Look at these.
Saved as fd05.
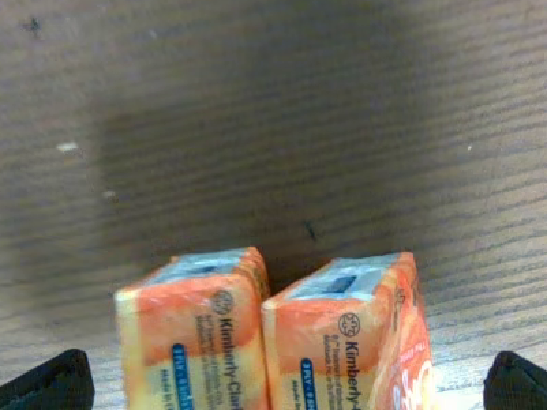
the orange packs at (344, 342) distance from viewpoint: 0.076 m
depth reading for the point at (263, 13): 0.128 m
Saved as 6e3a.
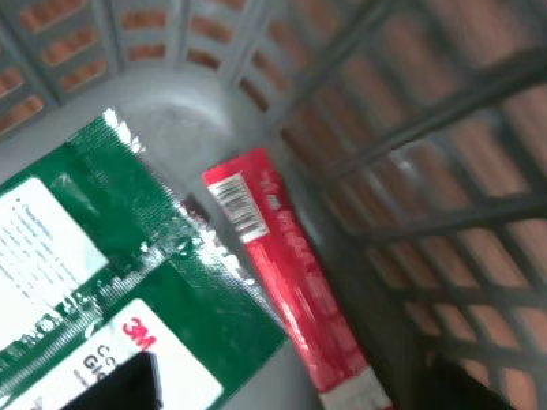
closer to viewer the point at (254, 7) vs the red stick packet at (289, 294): The point at (254, 7)
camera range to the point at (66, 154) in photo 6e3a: 0.206 m
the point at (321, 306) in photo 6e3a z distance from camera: 0.222 m
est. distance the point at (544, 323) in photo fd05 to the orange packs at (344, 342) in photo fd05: 0.089 m
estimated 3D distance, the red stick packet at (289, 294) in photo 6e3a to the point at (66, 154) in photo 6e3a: 0.124 m
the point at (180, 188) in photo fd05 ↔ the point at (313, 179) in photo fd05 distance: 0.038 m
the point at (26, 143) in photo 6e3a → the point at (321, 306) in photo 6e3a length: 0.158 m
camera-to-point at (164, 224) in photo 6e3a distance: 0.213 m
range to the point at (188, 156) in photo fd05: 0.129 m
